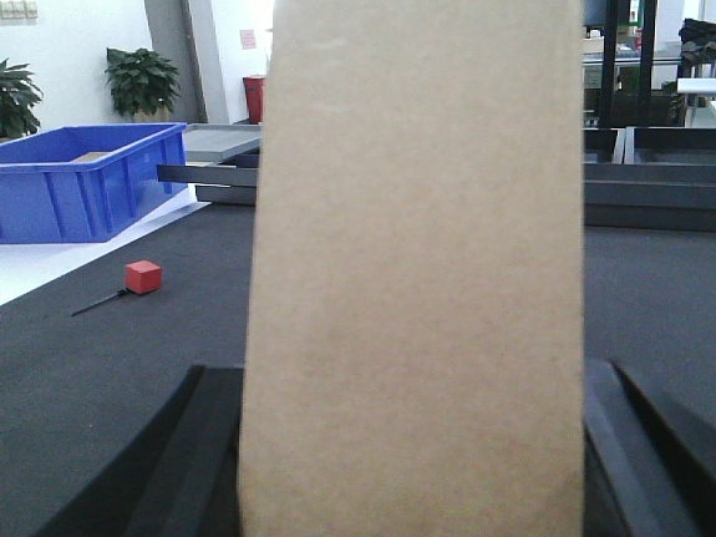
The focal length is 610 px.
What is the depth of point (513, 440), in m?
0.085
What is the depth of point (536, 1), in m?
0.088
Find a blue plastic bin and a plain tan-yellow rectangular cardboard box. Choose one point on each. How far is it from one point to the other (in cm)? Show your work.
Blue plastic bin: pixel (87, 181), depth ≈ 112.2 cm
Plain tan-yellow rectangular cardboard box: pixel (417, 257), depth ≈ 8.7 cm
Offset in the image plane ≈ 57.2 cm
Depth offset = 112.2 − 8.7 = 103.5 cm
Total distance = √(offset in the image plane² + depth offset²) = √(57.2² + 103.5²) = 118.3 cm
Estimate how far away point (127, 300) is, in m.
0.923
